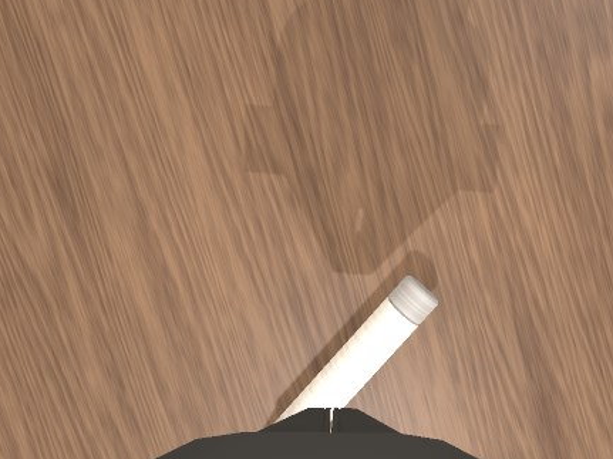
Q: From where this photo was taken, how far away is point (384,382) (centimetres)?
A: The camera is 18.1 cm from point (384,382).
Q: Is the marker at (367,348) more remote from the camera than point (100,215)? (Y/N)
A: N
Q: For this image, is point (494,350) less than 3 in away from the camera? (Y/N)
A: N
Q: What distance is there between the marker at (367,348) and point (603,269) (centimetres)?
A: The distance is about 11.2 cm.
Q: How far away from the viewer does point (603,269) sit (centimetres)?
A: Its depth is about 15.9 cm.
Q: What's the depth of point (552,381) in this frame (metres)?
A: About 0.166 m from the camera.
